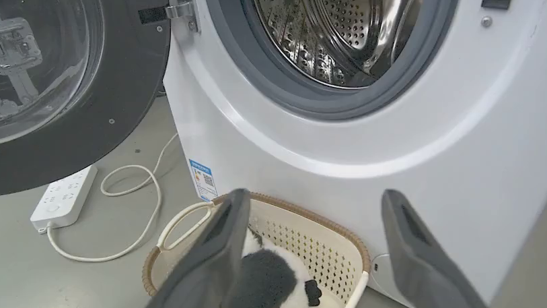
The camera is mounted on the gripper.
camera range to the point at (451,224) (meters) = 0.37
the power strip @ (62,196) distance from lens (meters) = 0.86
deeper of the point at (136,232) and the point at (532,217) = point at (136,232)
